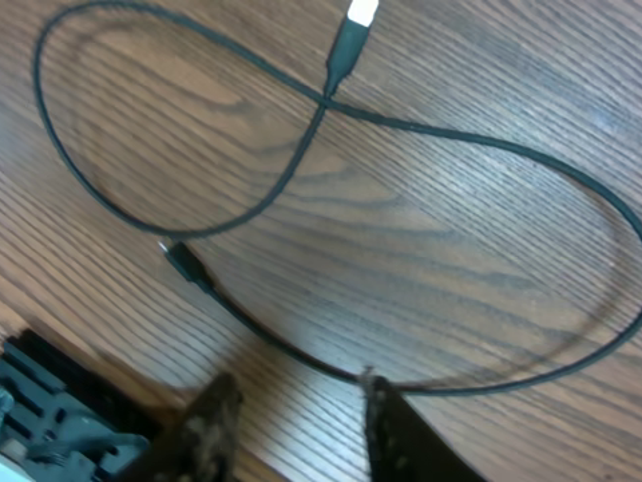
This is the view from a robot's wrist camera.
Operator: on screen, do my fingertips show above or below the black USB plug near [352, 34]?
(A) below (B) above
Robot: A
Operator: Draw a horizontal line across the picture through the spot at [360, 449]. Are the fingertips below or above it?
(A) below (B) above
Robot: B
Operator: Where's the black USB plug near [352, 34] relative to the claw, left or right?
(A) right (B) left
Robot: A
